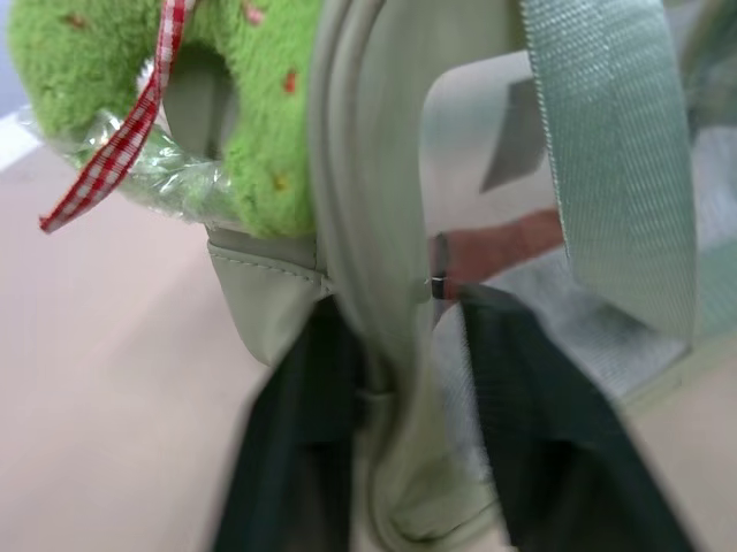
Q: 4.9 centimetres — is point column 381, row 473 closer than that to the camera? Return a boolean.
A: False
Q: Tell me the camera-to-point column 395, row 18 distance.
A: 6.4 centimetres
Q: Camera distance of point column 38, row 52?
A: 10.0 centimetres
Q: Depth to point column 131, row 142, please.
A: 9.2 centimetres
